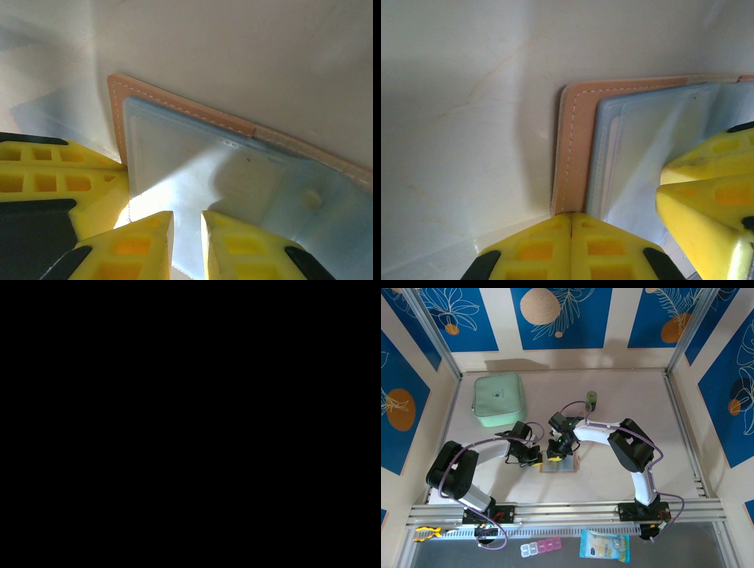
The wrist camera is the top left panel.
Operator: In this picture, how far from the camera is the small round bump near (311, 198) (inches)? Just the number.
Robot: 2.6
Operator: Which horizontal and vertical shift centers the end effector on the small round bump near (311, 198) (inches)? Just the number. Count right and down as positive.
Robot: (1.4, -1.1)
